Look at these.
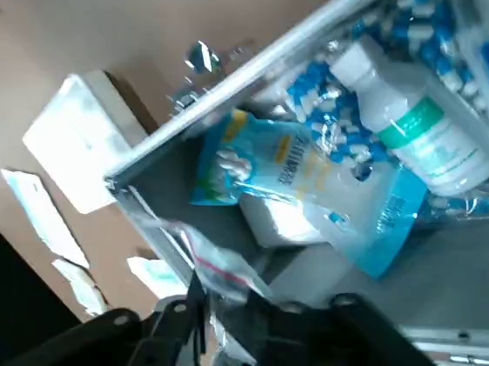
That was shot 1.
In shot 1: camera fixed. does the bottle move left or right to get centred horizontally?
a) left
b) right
a
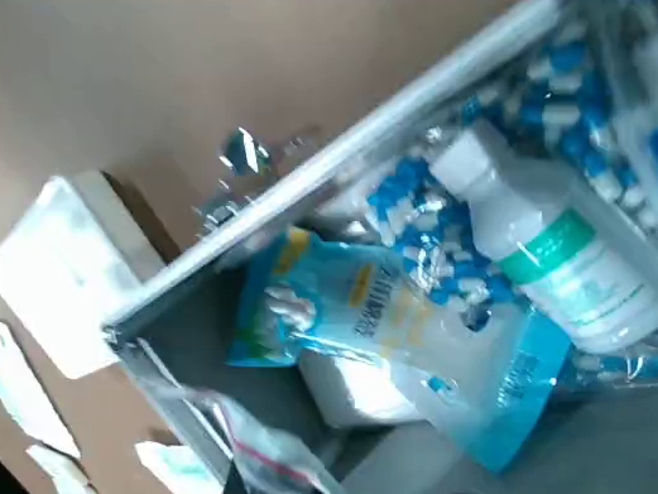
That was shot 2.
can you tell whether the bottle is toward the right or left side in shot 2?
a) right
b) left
a
